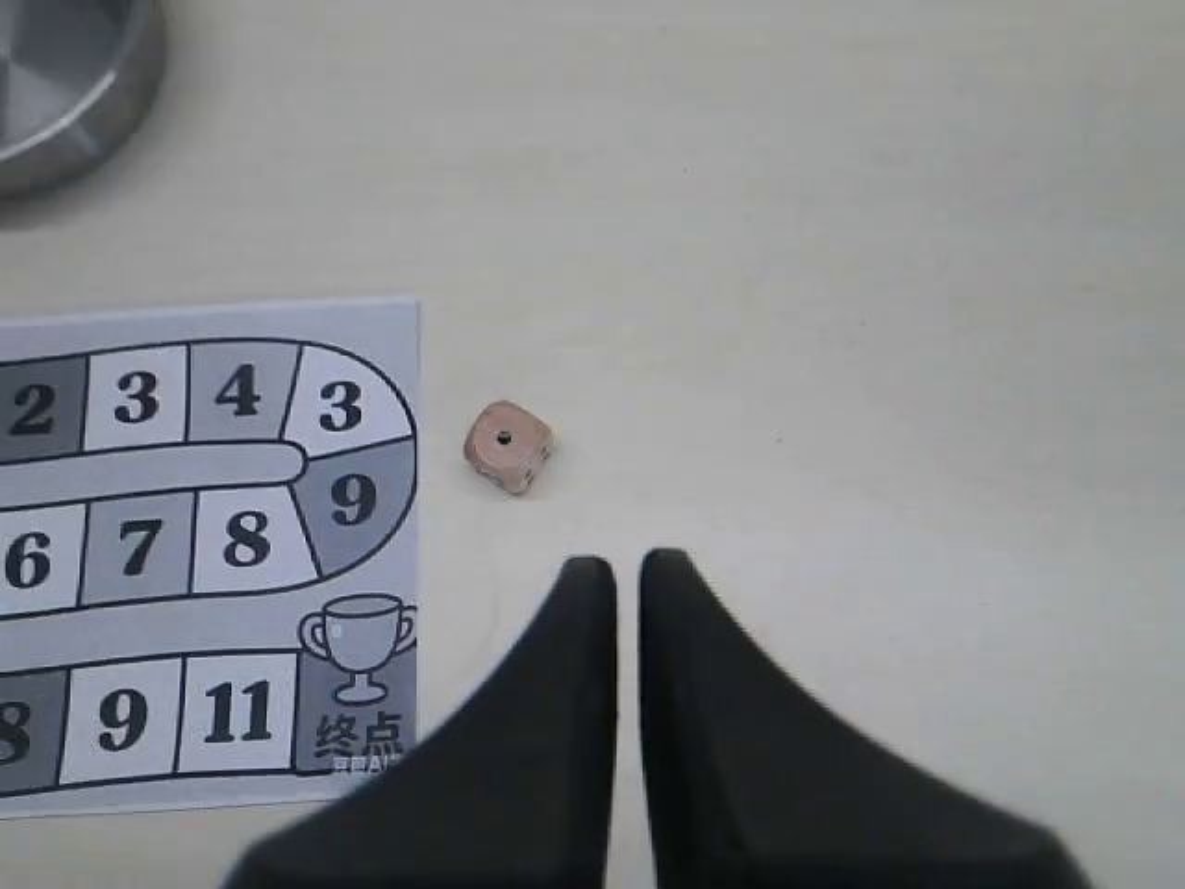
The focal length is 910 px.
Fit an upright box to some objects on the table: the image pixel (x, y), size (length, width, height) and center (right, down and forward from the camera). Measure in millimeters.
- small brown cube: [506, 443]; [31, 30, 30]; [-34, 3, 385] mm

